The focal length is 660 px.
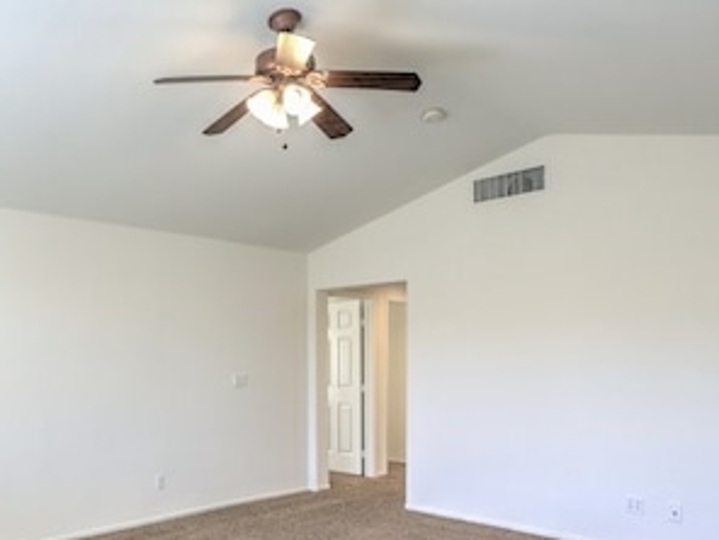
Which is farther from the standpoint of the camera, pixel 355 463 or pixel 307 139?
pixel 355 463

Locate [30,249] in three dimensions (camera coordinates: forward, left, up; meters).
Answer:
(4.51, 2.39, 0.14)

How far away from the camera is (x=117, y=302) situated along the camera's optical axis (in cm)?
502

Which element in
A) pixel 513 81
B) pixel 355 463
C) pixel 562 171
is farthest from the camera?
pixel 355 463

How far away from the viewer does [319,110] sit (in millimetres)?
3080

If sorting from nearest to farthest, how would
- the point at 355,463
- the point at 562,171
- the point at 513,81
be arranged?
the point at 513,81 < the point at 562,171 < the point at 355,463

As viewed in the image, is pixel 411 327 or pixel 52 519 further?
pixel 411 327

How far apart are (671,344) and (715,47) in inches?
81.8

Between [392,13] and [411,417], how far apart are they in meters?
3.65

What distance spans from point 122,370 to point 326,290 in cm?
245

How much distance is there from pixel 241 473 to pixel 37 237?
2780mm

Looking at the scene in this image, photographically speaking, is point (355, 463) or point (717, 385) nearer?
point (717, 385)

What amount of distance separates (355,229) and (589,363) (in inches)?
96.6

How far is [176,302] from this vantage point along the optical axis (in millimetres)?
5462

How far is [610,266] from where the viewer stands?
5040mm

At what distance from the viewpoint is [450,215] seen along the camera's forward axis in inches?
230

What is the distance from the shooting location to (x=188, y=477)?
537 centimetres

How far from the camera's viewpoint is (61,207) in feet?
15.0

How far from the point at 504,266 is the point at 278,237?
2021mm

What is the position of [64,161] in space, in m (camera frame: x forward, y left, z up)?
(4.01, 1.86, 0.66)

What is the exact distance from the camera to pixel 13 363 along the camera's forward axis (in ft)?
14.2

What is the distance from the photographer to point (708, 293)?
465 cm

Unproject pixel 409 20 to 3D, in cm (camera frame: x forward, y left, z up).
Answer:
(328, -19, 112)
